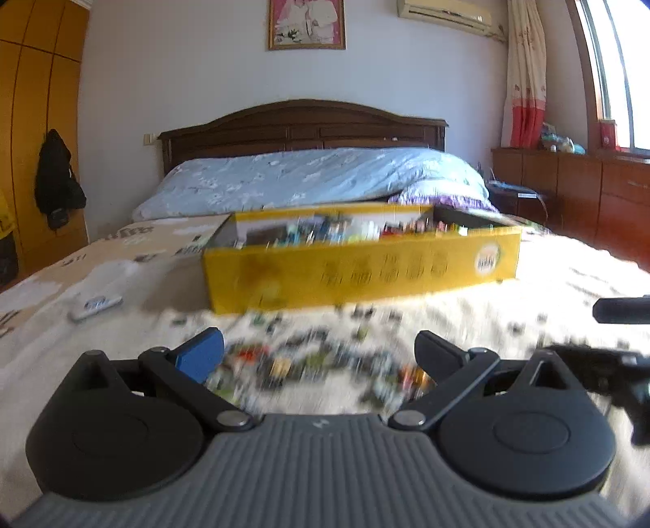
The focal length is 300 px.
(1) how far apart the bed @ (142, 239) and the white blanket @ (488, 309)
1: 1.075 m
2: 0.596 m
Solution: 1
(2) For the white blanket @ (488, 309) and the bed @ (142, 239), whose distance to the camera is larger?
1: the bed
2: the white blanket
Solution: 1
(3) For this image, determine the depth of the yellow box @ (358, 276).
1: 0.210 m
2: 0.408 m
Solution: 2
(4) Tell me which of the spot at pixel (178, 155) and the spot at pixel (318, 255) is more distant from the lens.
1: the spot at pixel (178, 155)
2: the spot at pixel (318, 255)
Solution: 1
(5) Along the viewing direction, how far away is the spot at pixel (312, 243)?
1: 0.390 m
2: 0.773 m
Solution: 1
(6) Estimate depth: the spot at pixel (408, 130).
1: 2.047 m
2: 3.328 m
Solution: 1
